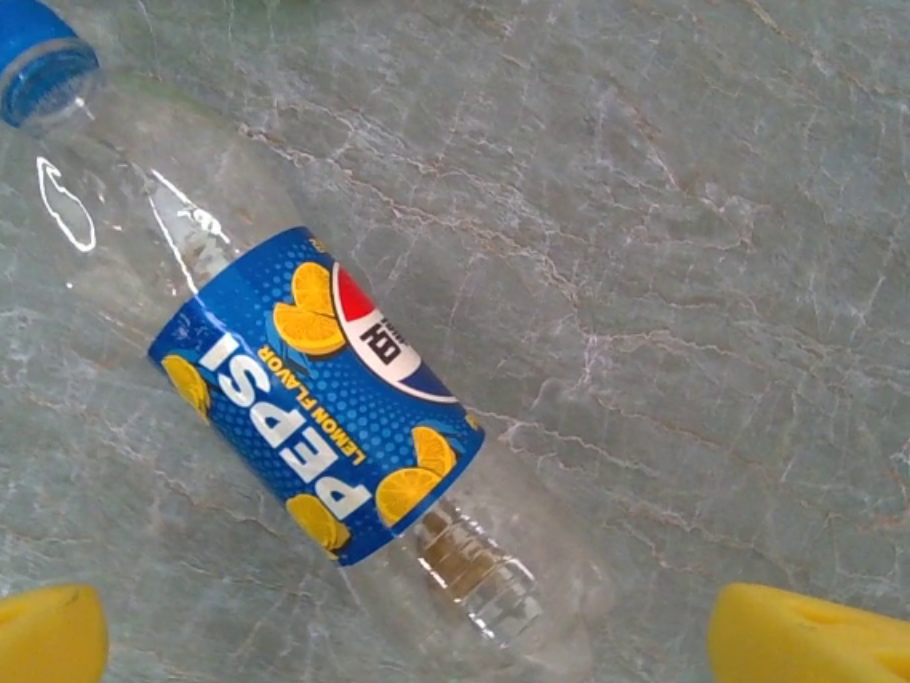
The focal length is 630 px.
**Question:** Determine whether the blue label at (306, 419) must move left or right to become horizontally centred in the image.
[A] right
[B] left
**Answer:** [A]

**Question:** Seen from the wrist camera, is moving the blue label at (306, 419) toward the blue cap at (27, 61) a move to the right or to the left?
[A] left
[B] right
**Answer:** [A]

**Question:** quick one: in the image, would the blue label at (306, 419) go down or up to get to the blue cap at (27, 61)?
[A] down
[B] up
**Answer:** [B]

